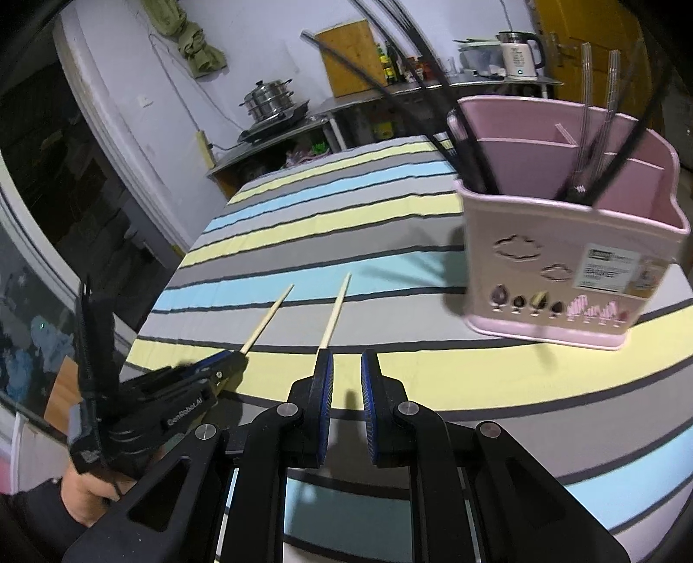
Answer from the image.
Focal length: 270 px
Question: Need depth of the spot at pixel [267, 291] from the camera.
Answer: About 11.5 in.

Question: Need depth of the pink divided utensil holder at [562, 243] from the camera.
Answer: About 3.7 in.

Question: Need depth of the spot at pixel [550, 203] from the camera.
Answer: About 3.4 in.

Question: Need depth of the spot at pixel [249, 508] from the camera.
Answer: About 1.6 in.

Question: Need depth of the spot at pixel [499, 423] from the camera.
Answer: About 5.0 in.

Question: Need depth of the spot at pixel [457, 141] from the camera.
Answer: About 4.5 in.

